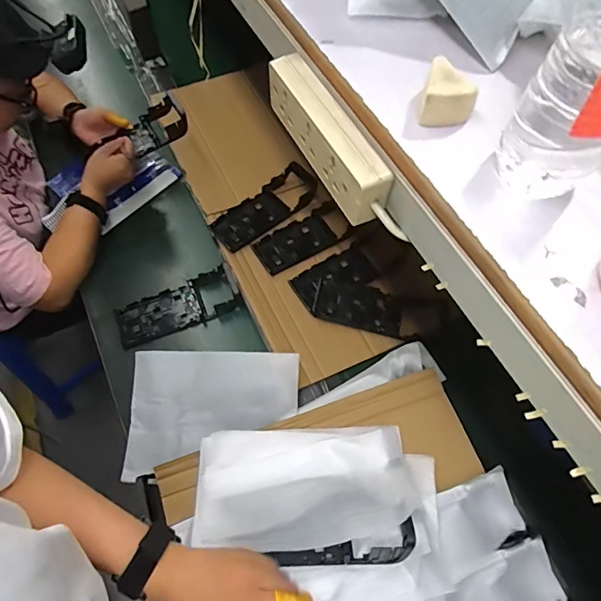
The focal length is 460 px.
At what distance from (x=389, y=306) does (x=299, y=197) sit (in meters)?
0.286

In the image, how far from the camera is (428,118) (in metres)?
0.365

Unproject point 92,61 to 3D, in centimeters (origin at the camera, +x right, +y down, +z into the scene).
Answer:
(-48.5, -55.4, 105.8)

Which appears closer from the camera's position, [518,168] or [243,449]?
[518,168]

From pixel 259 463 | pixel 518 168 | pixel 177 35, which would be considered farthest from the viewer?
pixel 177 35

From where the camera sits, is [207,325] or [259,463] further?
[207,325]

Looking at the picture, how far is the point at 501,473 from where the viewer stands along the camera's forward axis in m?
0.586

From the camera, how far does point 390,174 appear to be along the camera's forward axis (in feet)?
1.204

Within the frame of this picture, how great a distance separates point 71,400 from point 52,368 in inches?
7.21

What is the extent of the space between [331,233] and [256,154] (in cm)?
43.4

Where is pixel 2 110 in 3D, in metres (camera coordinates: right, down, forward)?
(-0.463, -0.293, 0.697)

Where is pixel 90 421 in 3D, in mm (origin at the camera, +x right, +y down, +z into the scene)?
(-656, 378, 1389)

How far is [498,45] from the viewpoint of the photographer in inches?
15.63

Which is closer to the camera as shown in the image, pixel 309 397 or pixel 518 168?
pixel 518 168

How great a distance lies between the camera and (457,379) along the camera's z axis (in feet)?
2.385

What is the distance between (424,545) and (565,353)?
0.339m

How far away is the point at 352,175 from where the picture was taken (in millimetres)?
368

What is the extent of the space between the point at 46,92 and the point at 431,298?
2.661 ft

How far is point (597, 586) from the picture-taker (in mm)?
549

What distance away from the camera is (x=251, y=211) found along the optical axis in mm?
894

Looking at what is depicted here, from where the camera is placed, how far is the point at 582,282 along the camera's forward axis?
0.995 feet

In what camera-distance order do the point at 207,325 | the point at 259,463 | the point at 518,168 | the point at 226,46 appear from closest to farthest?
the point at 518,168
the point at 259,463
the point at 207,325
the point at 226,46

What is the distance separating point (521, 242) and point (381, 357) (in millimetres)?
444
